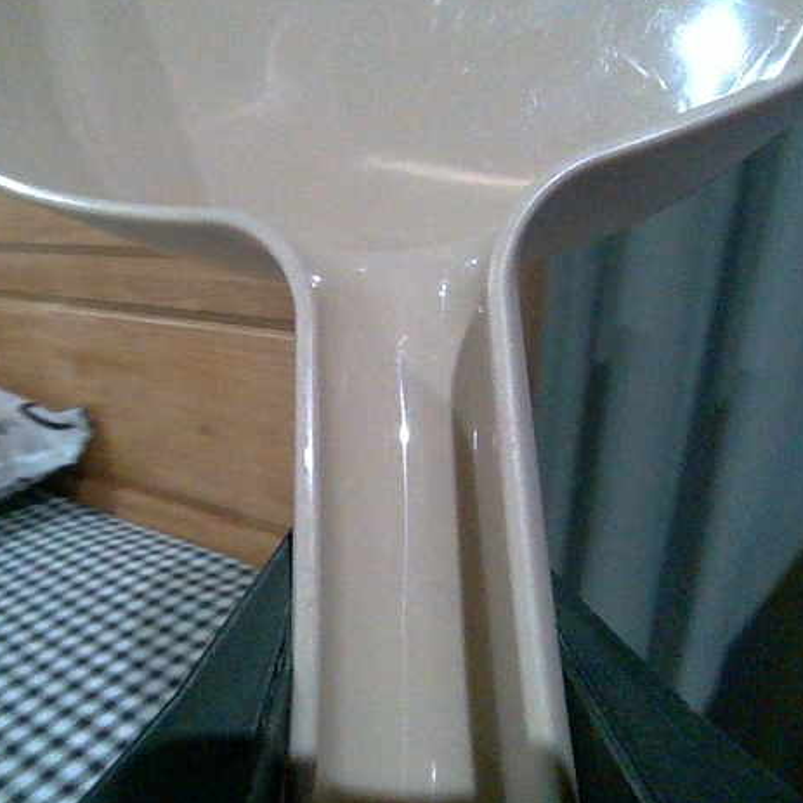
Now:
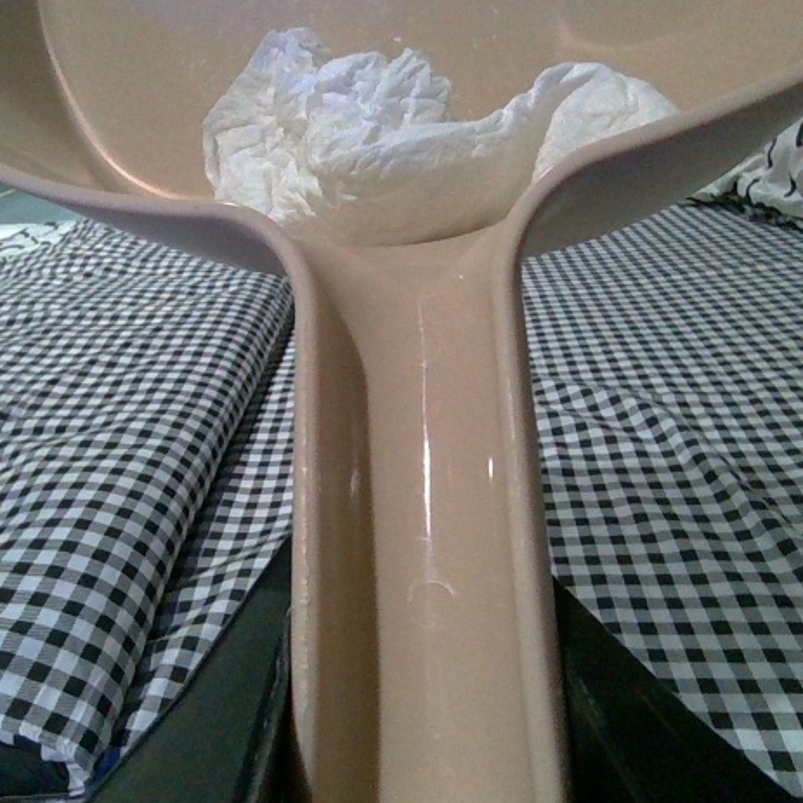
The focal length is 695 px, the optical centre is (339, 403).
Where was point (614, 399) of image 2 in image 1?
hidden
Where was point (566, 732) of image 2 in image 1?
on the gripper
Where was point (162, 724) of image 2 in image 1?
on the gripper
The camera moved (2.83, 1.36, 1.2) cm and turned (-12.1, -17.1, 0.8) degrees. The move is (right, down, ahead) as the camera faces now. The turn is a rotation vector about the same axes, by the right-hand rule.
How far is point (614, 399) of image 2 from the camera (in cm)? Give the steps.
In image 1: hidden, so can't triangulate
Estimated depth ≈ 67.6 cm
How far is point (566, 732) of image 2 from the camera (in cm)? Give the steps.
In image 1: it moves with the camera, so can't triangulate
Estimated depth ≈ 7.0 cm
